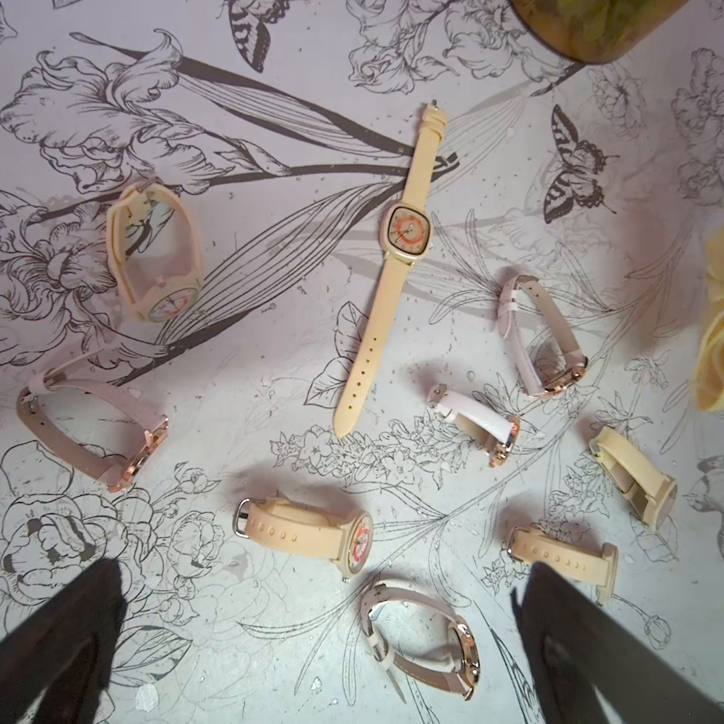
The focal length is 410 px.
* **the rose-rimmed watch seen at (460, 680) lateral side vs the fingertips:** right
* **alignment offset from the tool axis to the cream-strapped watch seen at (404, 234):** 5.3cm right; 3.4cm up
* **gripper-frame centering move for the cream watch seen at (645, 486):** 20.8cm right; 10.1cm down
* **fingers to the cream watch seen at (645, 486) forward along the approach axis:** 13.5cm
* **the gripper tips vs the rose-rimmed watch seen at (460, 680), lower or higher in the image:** higher
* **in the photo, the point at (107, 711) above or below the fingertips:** below
